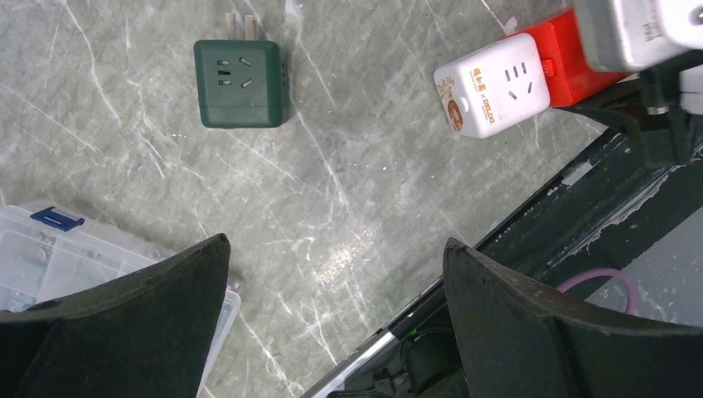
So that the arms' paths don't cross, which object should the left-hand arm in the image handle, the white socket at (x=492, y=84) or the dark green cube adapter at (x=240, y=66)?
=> The dark green cube adapter
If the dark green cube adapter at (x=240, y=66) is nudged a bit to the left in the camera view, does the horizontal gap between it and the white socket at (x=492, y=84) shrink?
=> No
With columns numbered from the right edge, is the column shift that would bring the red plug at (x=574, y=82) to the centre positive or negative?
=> Positive
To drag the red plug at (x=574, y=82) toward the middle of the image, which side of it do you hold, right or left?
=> Left
